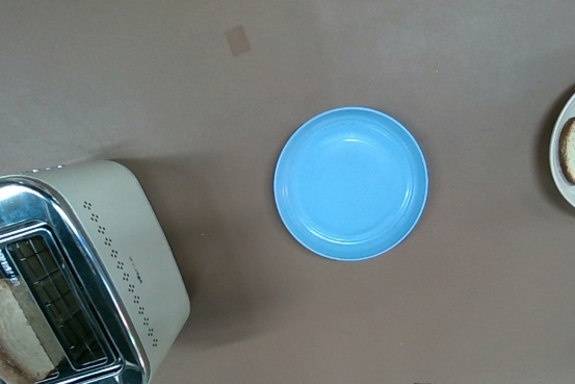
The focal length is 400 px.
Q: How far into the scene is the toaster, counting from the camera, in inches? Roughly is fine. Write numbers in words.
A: fourteen inches
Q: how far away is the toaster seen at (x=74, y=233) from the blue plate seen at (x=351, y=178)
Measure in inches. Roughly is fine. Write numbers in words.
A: thirteen inches
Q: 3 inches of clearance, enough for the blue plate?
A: no
